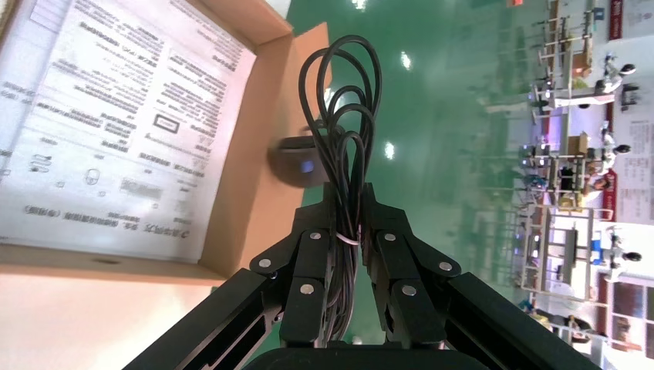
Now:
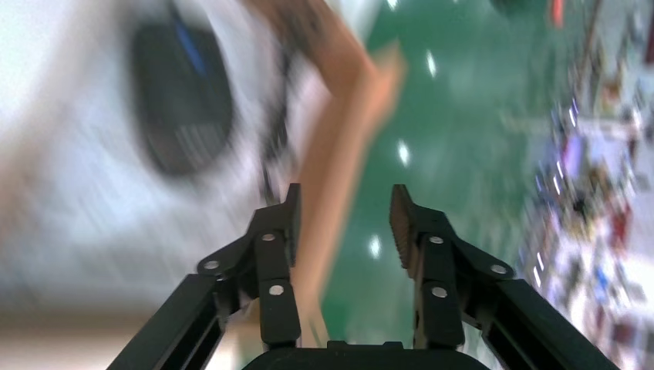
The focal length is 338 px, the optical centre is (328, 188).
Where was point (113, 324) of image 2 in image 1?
[64, 263]
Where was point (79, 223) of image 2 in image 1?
[24, 180]
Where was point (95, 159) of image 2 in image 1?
[33, 125]
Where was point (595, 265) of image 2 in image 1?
[590, 234]
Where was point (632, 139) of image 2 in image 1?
[607, 107]
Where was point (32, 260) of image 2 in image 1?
out of view
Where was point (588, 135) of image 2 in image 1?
[566, 109]
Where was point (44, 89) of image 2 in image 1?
out of view
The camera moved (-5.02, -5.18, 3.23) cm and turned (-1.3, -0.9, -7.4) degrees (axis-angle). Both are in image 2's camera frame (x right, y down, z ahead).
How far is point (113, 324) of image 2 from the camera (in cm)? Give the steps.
In image 1: (64, 263)
Lens distortion: small
Corrected for the turn = (64, 263) rotated by (1.3, 0.9, 7.4) degrees = (67, 220)
Disparity in y = 220 - 324 = -104 px
Pixels from centre = 220 - 188 = 32 px
Depth = (focal length × move down - pixels from centre × move ahead) / disparity = (338 × (-5.18) - 32 × 3.23) / (-104) = (-1750.84 - 103.36) / (-104) = -1854.2 / (-104) = 17.8 cm
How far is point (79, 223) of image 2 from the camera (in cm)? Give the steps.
In image 1: (24, 180)
Lens distortion: small
Corrected for the turn = (24, 180) rotated by (1.3, 0.9, 7.4) degrees = (37, 134)
Disparity in y = 134 - 223 = -89 px
Pixels from centre = 134 - 188 = -54 px
Depth = (focal length × move down - pixels from centre × move ahead) / disparity = (338 × (-5.18) - (-54) × 3.23) / (-89) = (-1750.84 - (-174.42)) / (-89) = -1576.42 / (-89) = 17.7 cm
